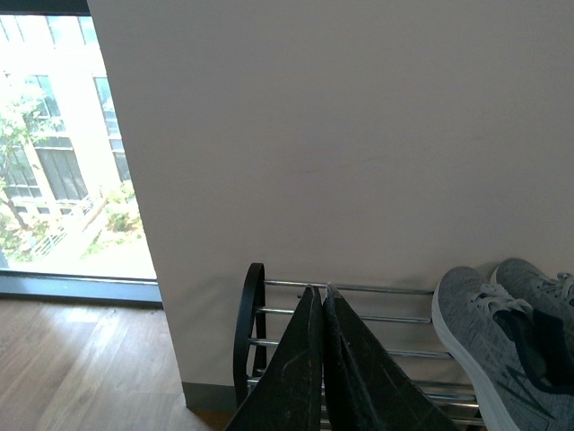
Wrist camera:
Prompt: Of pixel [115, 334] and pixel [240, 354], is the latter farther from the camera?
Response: no

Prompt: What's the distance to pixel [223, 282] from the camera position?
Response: 63.1 cm

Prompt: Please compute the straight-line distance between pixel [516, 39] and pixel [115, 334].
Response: 126.2 cm

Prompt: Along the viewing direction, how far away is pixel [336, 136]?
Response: 47.9 cm

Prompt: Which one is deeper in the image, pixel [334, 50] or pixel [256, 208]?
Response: pixel [256, 208]

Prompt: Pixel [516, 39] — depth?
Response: 39.8 cm

